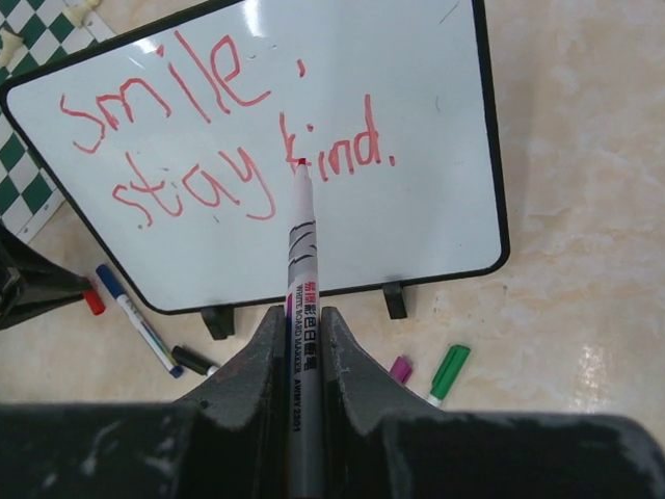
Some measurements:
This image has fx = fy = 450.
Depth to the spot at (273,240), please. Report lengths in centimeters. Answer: 32.4 cm.
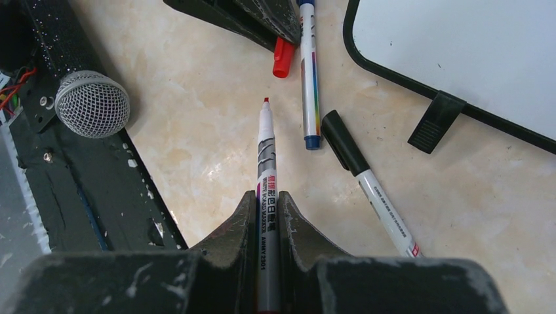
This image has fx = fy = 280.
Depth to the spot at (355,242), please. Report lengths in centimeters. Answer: 16.7 cm.
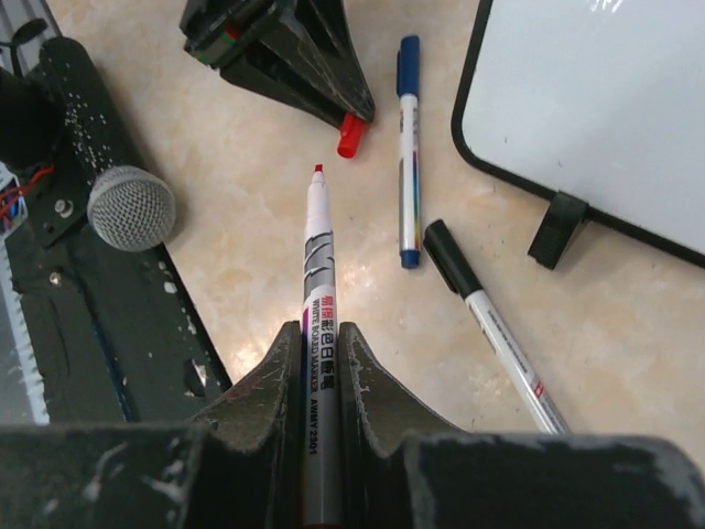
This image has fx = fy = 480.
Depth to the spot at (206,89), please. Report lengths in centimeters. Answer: 34.7 cm.
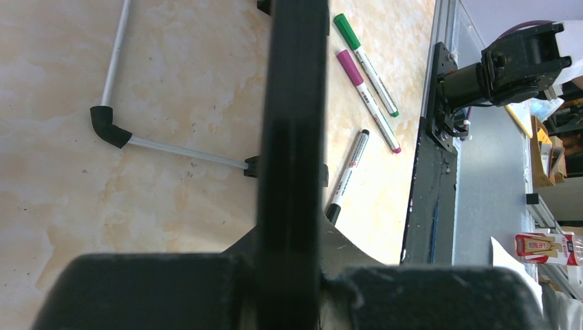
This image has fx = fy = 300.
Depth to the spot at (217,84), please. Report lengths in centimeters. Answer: 22.3 cm.
